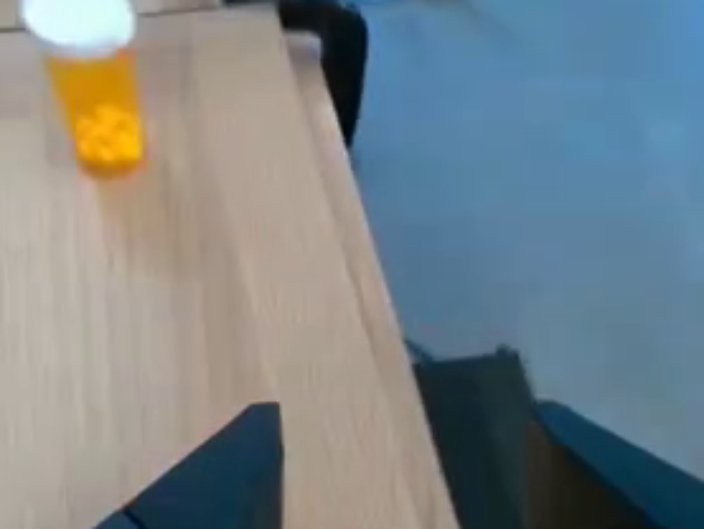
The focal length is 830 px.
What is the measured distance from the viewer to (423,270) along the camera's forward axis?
4.600 ft

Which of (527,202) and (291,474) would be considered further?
(527,202)

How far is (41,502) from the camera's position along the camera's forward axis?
206 millimetres

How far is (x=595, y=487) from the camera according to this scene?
8.1cm

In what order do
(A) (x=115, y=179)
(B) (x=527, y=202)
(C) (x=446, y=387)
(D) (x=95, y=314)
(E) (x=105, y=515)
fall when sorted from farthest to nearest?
(B) (x=527, y=202)
(C) (x=446, y=387)
(A) (x=115, y=179)
(D) (x=95, y=314)
(E) (x=105, y=515)

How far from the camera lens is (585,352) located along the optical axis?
1359mm

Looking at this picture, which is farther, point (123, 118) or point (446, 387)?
point (446, 387)

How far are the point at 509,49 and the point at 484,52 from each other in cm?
5.4

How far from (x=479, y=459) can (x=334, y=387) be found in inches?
21.05

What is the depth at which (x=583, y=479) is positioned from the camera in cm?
8.4

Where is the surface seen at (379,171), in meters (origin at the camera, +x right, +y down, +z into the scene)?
(0.050, -0.165, 1.491)

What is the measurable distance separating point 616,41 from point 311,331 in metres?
1.639

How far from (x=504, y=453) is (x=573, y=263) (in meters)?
0.765

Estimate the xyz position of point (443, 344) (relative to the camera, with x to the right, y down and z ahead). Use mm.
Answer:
(149, 131, 1341)

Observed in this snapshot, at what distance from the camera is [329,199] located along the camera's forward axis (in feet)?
0.866

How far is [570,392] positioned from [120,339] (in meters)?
1.186

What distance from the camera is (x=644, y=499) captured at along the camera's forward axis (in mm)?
75

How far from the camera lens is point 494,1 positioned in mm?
1721

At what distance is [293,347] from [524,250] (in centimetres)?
125.1

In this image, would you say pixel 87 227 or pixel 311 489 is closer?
pixel 311 489

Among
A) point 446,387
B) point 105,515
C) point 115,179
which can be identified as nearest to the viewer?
point 105,515

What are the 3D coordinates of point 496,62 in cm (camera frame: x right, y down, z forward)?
(28.5, -39.7, 164.2)

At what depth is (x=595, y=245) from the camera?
1.463m
